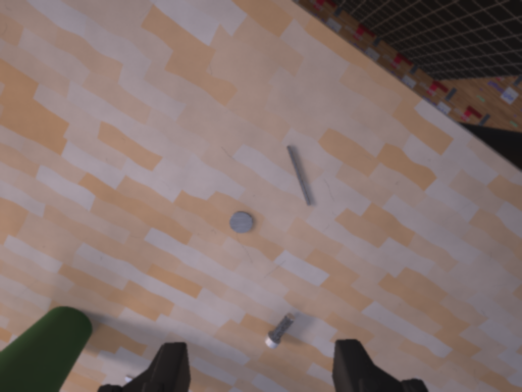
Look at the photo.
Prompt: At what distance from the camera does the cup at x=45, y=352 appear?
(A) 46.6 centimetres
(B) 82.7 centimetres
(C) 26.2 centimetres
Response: C

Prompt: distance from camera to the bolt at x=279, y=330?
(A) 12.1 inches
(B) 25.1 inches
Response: A

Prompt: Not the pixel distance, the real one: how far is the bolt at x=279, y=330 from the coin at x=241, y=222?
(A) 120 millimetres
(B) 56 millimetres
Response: A

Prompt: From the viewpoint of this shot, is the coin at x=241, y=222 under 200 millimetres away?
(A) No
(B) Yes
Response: A

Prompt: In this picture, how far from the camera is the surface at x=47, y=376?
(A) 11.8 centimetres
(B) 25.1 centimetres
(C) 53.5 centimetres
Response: B

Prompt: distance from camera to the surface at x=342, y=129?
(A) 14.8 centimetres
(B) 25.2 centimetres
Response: B

